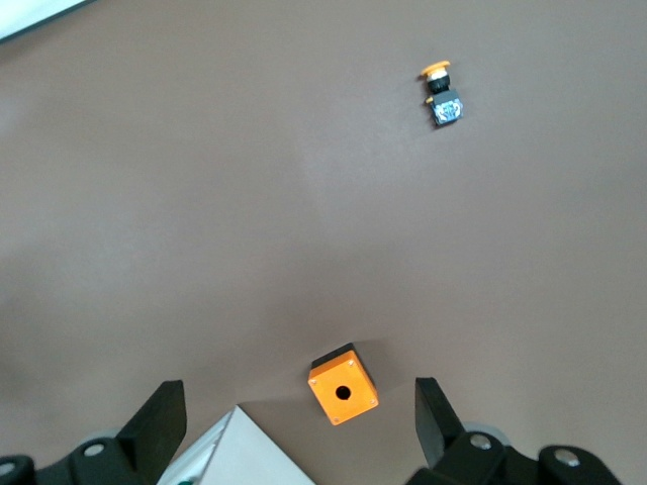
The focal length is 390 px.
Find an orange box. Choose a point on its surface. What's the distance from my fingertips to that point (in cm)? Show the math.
Where the fingertips would meet: at (300, 386), depth ≈ 16.4 cm
Orange box: at (342, 386), depth ≈ 54.8 cm
Ahead = object depth - fingertip depth = 54.8 - 16.4 = 38.4 cm
Right of the fingertips ≈ 3.4 cm
Down from the fingertips ≈ 14.0 cm
Total distance = √(ahead² + right² + down²) = √(38.4² + 3.4² + 14.0²) = 41.0 cm
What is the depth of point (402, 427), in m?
0.61
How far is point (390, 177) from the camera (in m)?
0.56
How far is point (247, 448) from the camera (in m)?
0.55
